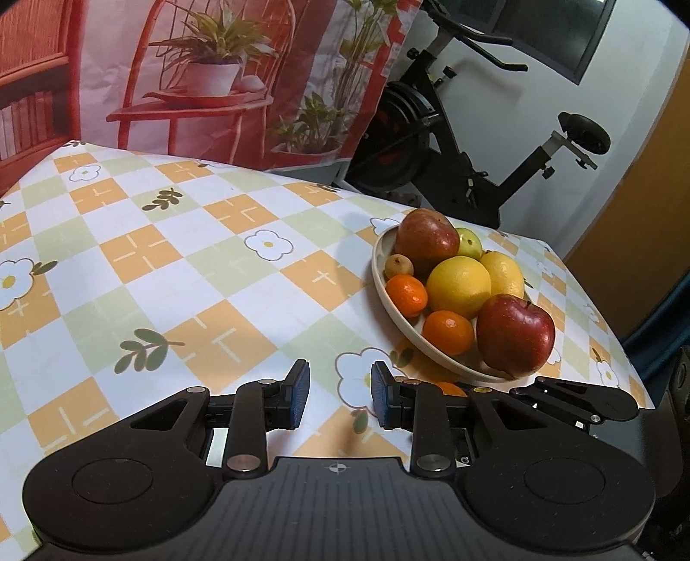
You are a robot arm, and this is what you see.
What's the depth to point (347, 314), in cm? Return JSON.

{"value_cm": 25.5}

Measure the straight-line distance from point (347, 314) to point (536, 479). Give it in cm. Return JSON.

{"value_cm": 21.0}

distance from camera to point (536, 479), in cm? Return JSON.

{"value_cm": 4.8}

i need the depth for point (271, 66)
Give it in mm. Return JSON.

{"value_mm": 681}

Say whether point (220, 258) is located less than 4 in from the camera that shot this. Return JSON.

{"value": false}

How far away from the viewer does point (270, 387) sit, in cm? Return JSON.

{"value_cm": 10.4}

